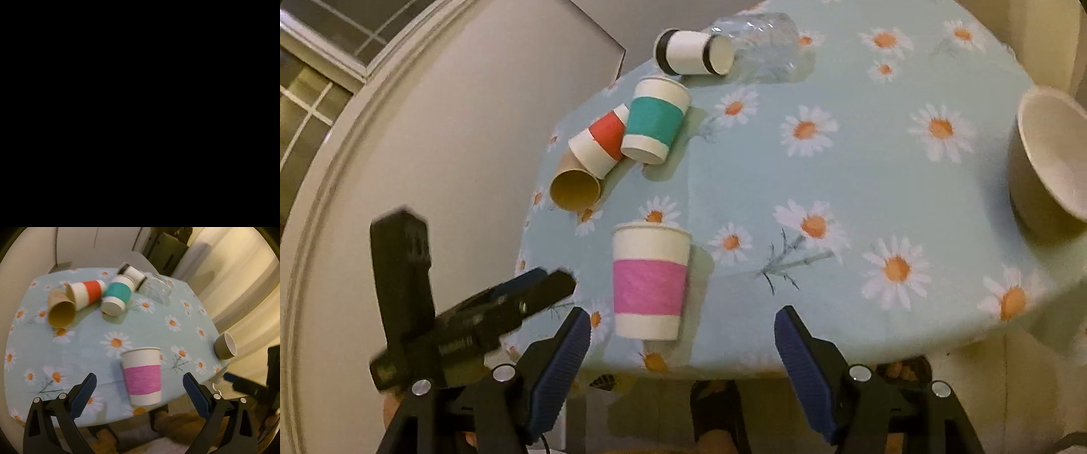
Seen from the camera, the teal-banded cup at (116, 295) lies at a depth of 21.6 cm.
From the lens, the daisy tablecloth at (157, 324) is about 29.4 cm away.
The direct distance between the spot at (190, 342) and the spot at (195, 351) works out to 3.3 cm.
